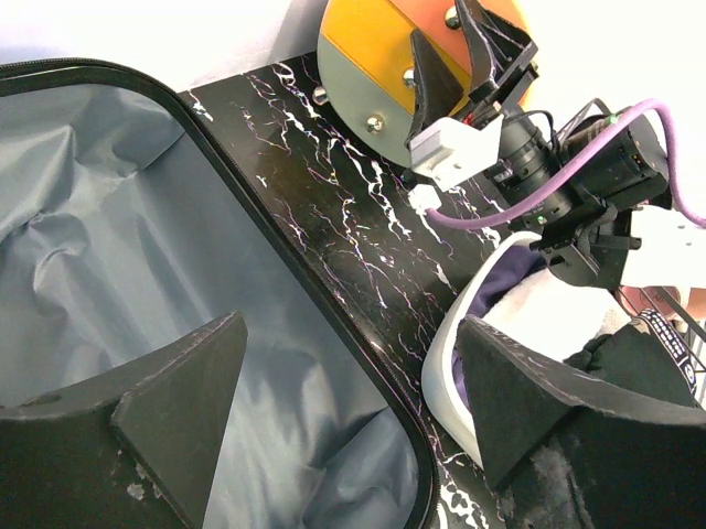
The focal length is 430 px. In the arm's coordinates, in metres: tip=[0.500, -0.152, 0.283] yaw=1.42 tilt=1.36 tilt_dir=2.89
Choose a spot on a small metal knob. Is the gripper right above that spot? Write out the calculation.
Small metal knob: at (376, 123)
Going straight down, the gripper lands at: (218, 417)
Offset right in the image ≈ 0.122 m
Offset up in the image ≈ 0.329 m
Image right, in the arm's axes = (cos(yaw), sin(yaw)) = (cos(1.42), sin(1.42)) = (0.150, 0.989)
Image up, in the arm's axes = (-sin(yaw), cos(yaw)) = (-0.989, 0.150)
Move = offset right × image right + offset up × image up = 0.122 × (0.150, 0.989) + 0.329 × (-0.989, 0.150) = (-0.307, 0.170) m
Target = tip + move = (0.500, -0.152) + (-0.307, 0.170) = (0.193, 0.018) m
Length of the move = √((-0.307)² + 0.170²) = 0.351 m
Lined up (within 0.02 m)? 0.351 ≥ 0.02, so no
